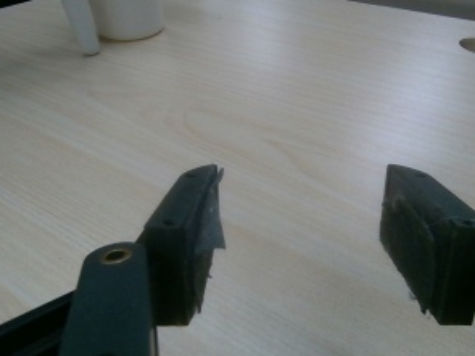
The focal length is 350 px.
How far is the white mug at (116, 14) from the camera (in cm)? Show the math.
True size ≈ 8.9 cm
Endpoints: (66, 14), (160, 14)
Size in the image = 160 - 66 = 94 px
Depth = focal length · true size / size in the image = 350 · 8.9 / 94 = 33.1 cm
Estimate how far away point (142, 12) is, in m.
0.344
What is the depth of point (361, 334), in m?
0.139
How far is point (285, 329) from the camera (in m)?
0.140
